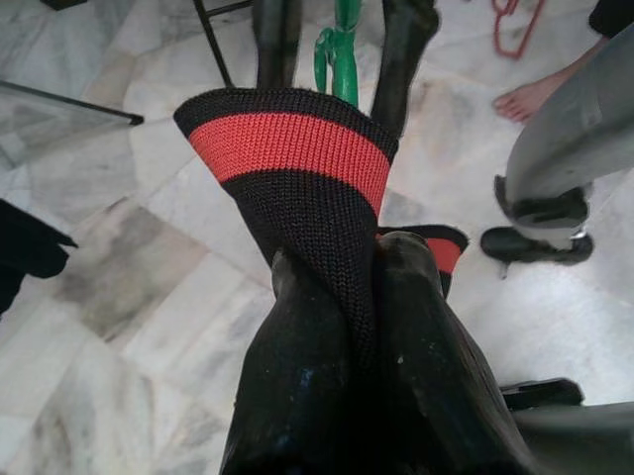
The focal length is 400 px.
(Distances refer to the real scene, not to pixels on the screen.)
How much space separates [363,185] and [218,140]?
3.2cm

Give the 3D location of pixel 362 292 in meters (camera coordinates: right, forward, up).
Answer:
(0.007, 0.067, -0.009)

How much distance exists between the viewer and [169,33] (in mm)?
1071

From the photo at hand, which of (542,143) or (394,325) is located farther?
(542,143)

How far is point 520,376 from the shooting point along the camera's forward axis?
67.4cm

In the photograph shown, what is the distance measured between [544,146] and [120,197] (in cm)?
92.7

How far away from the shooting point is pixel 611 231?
2.339ft

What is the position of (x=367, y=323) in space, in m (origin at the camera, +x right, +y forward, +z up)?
(0.008, 0.064, -0.014)

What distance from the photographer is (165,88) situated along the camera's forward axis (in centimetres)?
102.3

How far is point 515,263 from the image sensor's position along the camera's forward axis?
734mm

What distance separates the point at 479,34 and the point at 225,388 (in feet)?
3.074

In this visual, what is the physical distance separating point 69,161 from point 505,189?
1051 mm

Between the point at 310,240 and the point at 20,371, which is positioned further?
the point at 20,371

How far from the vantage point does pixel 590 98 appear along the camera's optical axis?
10.69 inches

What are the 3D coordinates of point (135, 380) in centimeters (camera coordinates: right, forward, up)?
(-39.0, 84.1, -30.2)

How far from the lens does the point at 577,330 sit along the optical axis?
677 millimetres

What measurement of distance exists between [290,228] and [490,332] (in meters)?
0.726

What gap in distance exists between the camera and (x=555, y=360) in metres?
0.670

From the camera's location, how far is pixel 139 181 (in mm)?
967

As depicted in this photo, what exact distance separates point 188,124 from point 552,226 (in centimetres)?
44.3

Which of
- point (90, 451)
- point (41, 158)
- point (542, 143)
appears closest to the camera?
point (542, 143)

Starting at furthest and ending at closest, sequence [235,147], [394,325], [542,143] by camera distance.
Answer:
[542,143]
[235,147]
[394,325]
